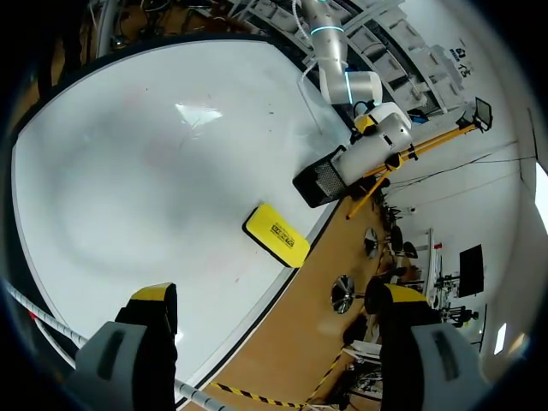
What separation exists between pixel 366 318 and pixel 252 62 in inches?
86.53

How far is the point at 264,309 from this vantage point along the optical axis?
251 millimetres

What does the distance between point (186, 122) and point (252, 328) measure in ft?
1.141

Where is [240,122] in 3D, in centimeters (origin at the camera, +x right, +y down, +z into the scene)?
(-7.3, -16.7, 31.0)

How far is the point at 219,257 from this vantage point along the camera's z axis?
0.235 m

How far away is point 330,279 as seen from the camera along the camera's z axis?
1.442 meters

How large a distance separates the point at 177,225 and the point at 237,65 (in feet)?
1.373

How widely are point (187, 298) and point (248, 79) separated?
468 millimetres

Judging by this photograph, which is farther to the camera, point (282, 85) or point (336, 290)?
point (336, 290)

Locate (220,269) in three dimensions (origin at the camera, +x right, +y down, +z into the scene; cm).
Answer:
(-8.0, 8.2, 23.1)

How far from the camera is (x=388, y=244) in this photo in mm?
2279

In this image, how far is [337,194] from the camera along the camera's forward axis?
303mm

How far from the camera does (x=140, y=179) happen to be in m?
0.192

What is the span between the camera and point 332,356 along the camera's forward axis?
48.97 inches

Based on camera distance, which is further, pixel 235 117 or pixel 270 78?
pixel 270 78

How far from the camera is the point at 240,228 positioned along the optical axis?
264mm

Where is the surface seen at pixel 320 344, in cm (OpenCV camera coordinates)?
(36.4, 116.3, 120.6)

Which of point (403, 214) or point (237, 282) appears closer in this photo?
point (237, 282)

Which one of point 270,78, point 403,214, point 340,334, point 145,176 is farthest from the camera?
point 403,214

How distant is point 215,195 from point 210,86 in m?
0.240

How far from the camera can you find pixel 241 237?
0.855 ft

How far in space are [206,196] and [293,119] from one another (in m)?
0.292

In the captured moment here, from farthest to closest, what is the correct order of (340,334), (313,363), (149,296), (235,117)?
(340,334), (313,363), (235,117), (149,296)
